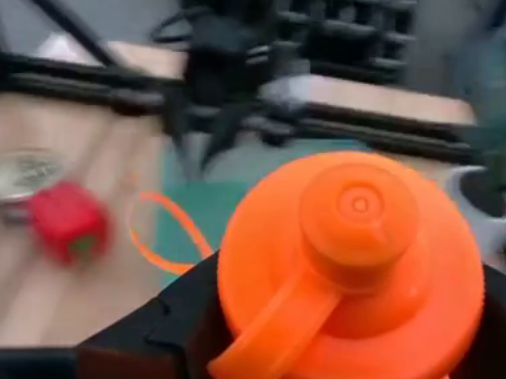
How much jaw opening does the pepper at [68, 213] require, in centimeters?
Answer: 6.7cm.
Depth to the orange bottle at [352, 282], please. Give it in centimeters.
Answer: 6.8cm.
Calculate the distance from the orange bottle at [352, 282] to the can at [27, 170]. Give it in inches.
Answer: 20.1in.
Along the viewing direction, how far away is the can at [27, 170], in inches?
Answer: 18.8in.
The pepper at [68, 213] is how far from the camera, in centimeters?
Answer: 42.1cm.
